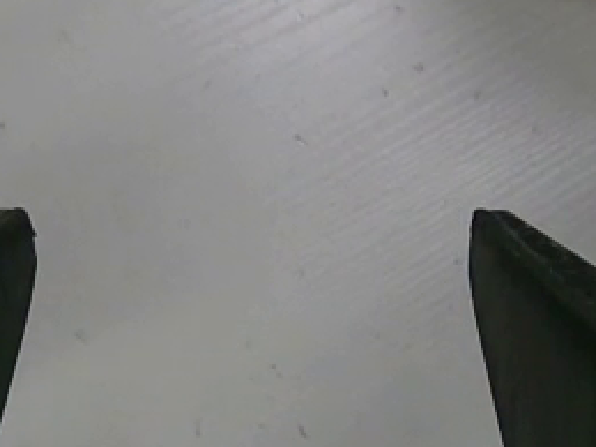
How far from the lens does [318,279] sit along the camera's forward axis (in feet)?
0.916

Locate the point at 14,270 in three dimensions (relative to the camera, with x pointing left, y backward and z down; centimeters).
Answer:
(4.4, -14.2, 0.7)

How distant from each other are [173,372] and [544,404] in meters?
0.181

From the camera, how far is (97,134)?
0.913 feet

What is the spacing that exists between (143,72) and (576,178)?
0.139 metres

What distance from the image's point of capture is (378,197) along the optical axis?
11.01 inches

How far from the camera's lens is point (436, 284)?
0.918 ft

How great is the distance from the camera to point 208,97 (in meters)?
0.279

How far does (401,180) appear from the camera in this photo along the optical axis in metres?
0.280

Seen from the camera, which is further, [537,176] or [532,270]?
[537,176]

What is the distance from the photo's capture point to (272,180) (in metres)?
0.279

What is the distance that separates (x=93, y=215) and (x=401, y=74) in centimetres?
10.5

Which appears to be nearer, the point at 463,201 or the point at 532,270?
the point at 532,270

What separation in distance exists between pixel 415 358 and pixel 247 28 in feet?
0.373

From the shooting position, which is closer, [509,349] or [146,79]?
[509,349]

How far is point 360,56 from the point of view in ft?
0.918

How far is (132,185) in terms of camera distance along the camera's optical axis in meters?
0.278

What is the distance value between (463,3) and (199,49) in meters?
0.085

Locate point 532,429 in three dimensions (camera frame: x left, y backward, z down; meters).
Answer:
(-0.030, -0.117, 0.026)

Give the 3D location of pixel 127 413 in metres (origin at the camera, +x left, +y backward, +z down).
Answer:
(0.052, -0.278, 0.057)

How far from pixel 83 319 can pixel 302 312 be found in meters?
0.067
